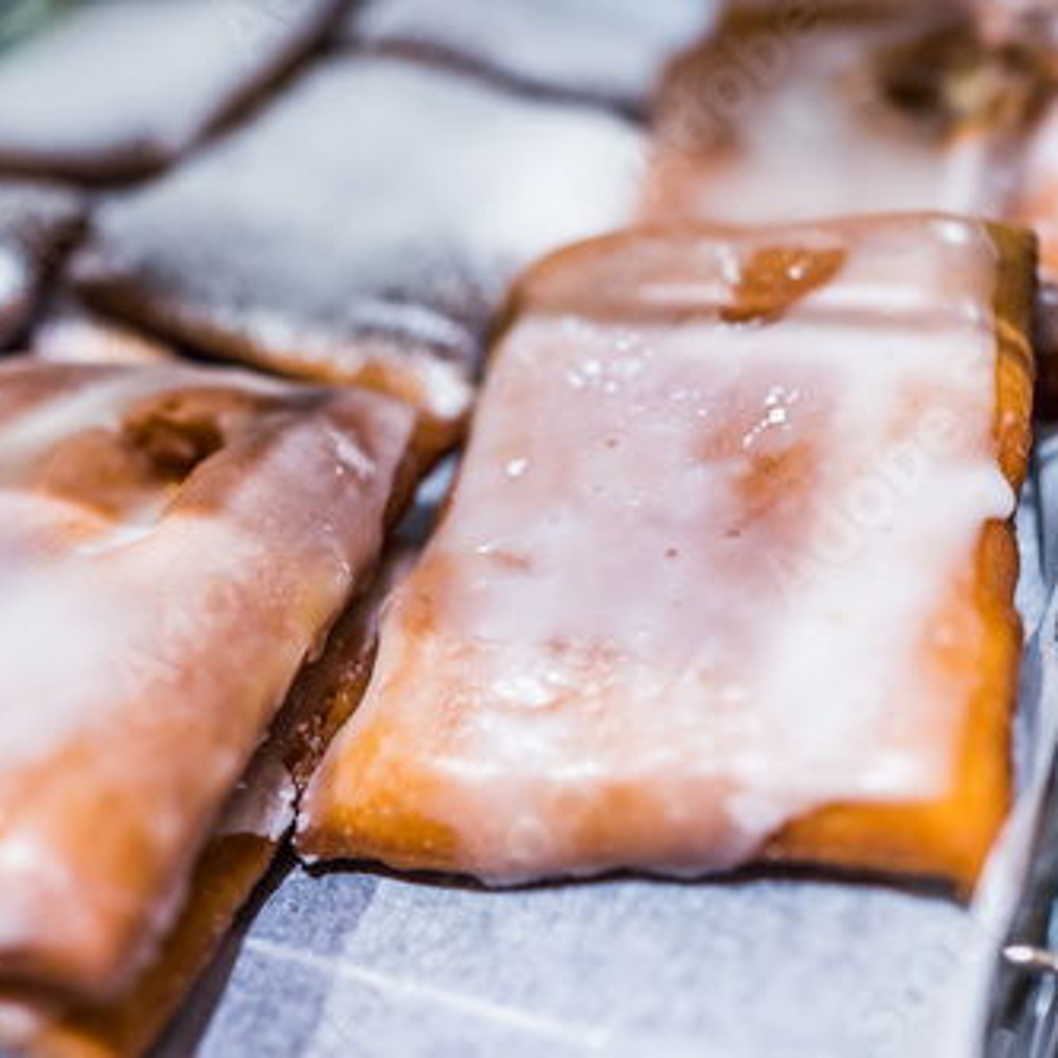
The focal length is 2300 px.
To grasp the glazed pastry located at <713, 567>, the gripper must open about eighty-three millimetres.
